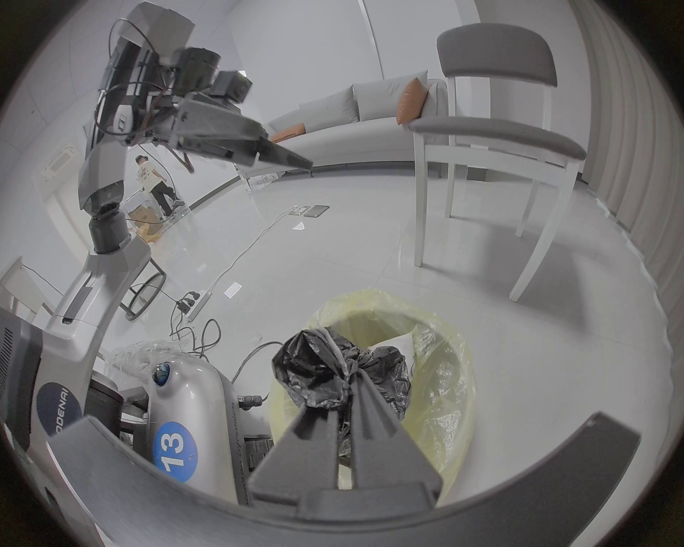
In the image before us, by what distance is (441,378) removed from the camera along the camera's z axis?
0.188m

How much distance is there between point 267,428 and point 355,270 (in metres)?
0.561

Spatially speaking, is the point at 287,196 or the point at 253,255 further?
the point at 287,196

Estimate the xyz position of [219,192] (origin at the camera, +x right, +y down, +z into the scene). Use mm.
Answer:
(-2275, -1518, 2876)

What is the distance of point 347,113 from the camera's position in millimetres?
1429

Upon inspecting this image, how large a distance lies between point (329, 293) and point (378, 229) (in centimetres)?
39.8

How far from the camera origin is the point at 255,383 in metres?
0.447

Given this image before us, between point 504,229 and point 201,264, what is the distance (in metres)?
1.686

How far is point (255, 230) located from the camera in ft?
3.750

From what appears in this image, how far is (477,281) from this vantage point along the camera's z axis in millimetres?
498

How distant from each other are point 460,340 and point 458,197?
996 millimetres

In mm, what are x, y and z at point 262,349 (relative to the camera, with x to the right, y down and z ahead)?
(-247, 238, 523)

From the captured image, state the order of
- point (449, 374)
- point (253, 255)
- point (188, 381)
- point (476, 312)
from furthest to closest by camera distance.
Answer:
point (253, 255)
point (476, 312)
point (188, 381)
point (449, 374)

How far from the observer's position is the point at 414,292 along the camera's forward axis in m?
0.539

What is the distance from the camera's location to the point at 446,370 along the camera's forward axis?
18.5 centimetres

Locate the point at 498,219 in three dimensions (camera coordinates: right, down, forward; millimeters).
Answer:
(731, -250, 668)

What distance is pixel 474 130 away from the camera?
23.5 centimetres

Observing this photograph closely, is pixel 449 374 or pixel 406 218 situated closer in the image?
pixel 449 374

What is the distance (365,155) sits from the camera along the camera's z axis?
1.243 m

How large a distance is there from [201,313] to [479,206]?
144.3 centimetres

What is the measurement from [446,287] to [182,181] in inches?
156.91

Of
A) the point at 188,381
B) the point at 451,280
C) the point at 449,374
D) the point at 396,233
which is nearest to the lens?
the point at 449,374

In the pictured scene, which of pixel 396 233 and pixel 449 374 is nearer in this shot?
pixel 449 374
